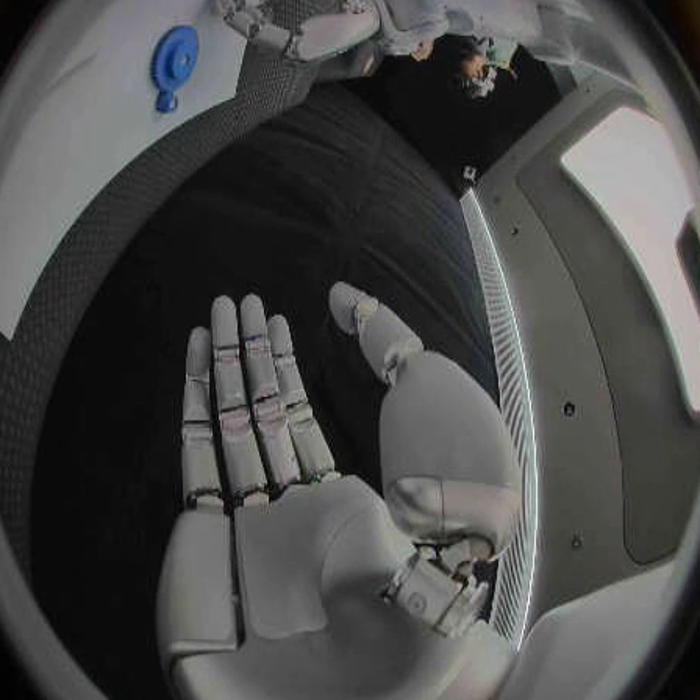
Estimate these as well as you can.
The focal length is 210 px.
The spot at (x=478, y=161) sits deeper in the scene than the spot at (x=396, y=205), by three feet.
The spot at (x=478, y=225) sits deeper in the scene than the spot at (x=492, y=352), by two feet.
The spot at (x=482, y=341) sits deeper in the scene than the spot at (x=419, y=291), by one foot.
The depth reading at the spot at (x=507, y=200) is six feet.
